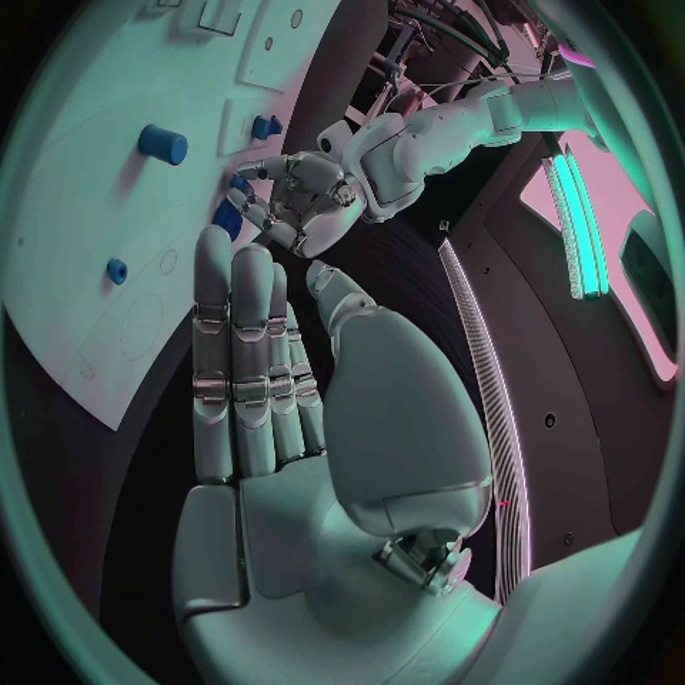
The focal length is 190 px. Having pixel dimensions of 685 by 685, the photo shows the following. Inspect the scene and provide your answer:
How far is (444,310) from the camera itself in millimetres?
1907

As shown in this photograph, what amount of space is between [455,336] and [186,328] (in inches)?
85.09

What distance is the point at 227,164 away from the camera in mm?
167

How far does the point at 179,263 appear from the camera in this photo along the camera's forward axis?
0.167 m

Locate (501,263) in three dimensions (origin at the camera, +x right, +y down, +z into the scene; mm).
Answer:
(1822, -702, 1599)

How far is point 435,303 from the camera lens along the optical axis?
1.857 meters

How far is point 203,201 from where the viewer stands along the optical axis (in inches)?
6.36

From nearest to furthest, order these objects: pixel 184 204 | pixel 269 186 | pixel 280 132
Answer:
pixel 184 204, pixel 280 132, pixel 269 186

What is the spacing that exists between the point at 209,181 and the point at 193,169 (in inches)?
1.29

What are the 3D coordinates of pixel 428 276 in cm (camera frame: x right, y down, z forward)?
(107.6, -62.3, 206.1)

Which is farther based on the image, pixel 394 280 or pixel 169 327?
pixel 394 280

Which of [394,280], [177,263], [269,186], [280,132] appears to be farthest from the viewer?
[394,280]

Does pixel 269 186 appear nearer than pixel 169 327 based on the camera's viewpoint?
No

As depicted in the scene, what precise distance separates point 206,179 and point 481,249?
9.230 feet

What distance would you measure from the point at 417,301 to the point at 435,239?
72.27 inches

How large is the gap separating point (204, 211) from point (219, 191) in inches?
1.10

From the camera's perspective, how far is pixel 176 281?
0.173 metres

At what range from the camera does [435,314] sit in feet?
5.762

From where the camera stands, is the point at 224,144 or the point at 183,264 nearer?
the point at 224,144

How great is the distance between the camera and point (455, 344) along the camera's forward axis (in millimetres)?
1732

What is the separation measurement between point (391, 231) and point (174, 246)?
226.2 centimetres

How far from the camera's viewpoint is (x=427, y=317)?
162.8 centimetres

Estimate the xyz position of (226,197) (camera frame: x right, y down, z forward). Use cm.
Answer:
(-14.6, -15.2, 20.0)
